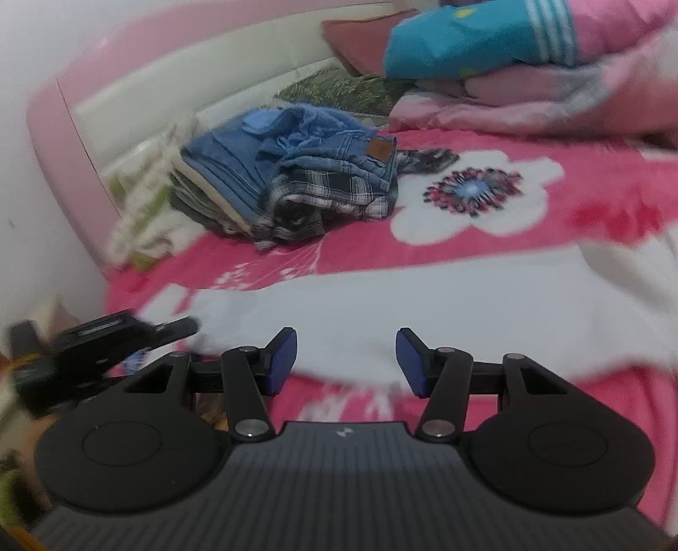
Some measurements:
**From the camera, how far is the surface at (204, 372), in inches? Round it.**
Somewhere near 3 inches.

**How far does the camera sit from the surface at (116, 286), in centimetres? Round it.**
50 centimetres from the camera.

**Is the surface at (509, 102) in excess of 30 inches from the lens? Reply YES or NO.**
NO.

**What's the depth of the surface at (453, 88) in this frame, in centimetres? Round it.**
Maybe 56 centimetres.

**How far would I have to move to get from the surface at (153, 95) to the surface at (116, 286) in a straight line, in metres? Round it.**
Approximately 0.48 metres.

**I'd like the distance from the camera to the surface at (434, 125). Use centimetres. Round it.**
59 centimetres or so.

